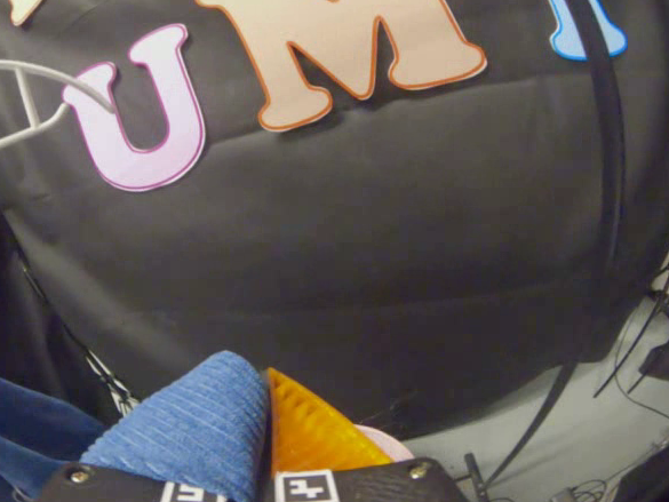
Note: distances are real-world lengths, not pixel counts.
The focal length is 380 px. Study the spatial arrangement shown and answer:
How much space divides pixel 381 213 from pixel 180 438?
506 mm

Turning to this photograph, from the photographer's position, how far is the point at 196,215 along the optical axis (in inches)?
23.23

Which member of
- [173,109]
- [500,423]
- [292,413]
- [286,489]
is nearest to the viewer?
[286,489]

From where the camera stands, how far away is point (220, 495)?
0.208 ft

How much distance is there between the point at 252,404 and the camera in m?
0.106

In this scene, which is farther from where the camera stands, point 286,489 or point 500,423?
point 500,423

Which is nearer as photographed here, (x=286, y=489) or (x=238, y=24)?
(x=286, y=489)

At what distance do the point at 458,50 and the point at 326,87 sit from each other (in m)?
0.204

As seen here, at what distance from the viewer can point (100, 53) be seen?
0.458 m

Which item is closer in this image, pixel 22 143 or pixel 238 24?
pixel 238 24

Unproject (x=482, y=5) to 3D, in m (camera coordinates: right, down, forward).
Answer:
(0.236, -0.368, 0.365)

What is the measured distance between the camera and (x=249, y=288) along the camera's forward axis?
651 millimetres

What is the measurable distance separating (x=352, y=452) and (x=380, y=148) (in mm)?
482

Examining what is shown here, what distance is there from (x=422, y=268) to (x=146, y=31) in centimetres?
64.4

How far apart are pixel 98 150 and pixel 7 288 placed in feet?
1.594

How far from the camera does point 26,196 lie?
1.967ft

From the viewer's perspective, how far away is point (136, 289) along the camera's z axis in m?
0.685

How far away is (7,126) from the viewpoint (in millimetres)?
524

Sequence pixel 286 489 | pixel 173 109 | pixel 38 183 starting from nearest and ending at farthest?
1. pixel 286 489
2. pixel 173 109
3. pixel 38 183

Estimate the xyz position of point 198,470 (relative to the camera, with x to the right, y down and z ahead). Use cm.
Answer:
(-2.9, 6.3, 7.0)

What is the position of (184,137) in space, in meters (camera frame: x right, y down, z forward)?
(-0.238, -0.210, 0.527)

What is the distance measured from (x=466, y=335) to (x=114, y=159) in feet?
2.501

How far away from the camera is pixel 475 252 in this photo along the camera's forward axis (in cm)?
56.8
